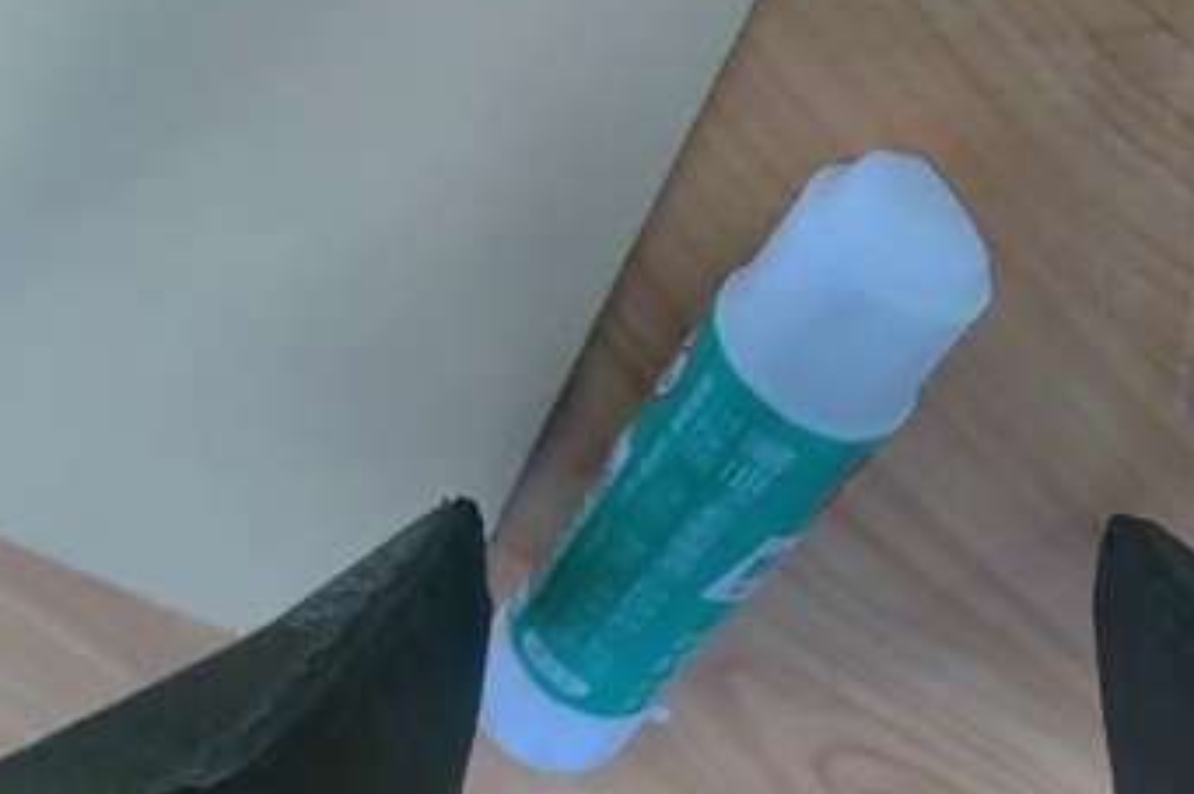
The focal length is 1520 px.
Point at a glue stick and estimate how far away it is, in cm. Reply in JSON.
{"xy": [838, 320], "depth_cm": 12.0}
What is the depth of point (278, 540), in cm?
17.4
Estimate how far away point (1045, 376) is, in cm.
14.3
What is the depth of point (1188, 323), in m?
0.137
